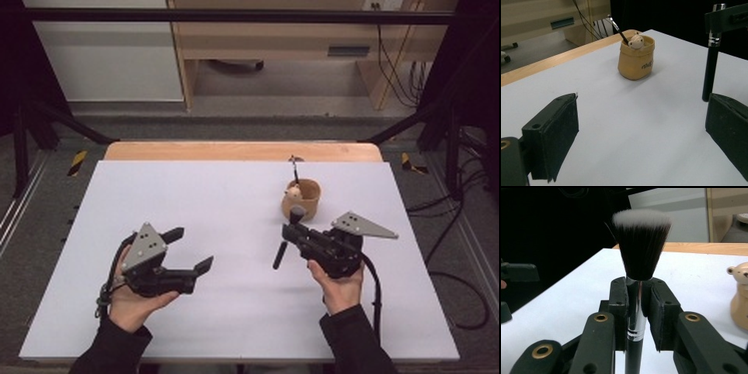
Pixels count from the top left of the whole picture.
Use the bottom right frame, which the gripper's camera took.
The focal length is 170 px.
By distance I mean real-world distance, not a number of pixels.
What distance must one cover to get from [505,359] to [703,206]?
149.7cm

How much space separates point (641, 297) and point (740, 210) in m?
1.476

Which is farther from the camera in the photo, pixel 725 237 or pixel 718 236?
pixel 725 237

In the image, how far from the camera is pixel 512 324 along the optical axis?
1.424ft

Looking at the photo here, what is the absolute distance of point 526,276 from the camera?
23.8cm

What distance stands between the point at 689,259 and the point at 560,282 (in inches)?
15.87

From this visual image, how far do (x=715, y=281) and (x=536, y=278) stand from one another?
1.046 ft

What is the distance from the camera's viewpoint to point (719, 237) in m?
1.540

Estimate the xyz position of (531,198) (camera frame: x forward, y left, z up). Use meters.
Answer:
(1.098, 0.619, 0.548)

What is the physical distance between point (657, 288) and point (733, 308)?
20.2 centimetres

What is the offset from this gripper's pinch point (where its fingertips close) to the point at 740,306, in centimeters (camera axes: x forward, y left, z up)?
(10.5, -14.3, -2.7)

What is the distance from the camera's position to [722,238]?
159.9cm

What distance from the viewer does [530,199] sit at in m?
1.090

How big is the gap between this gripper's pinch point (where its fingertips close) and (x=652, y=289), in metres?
0.025

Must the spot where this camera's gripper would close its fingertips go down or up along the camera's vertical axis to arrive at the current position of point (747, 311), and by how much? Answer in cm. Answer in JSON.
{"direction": "down", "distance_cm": 3.2}

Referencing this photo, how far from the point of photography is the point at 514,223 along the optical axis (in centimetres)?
102.9

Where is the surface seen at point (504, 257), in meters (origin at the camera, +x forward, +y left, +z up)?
(1.008, 0.735, 0.144)

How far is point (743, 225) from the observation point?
5.486ft

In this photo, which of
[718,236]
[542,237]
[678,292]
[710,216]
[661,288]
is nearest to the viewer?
[661,288]

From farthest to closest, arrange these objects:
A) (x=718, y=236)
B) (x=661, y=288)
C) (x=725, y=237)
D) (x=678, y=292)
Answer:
(x=725, y=237) → (x=718, y=236) → (x=678, y=292) → (x=661, y=288)

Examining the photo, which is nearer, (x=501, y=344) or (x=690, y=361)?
(x=690, y=361)

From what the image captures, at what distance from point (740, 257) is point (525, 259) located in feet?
3.853

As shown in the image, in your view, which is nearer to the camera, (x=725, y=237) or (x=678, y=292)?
(x=678, y=292)

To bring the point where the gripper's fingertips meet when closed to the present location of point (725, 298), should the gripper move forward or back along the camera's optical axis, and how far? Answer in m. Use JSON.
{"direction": "forward", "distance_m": 0.175}

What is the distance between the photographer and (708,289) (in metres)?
0.316

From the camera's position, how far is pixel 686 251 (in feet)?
1.608

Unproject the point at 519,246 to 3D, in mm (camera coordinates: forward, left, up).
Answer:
(1064, 680, 222)
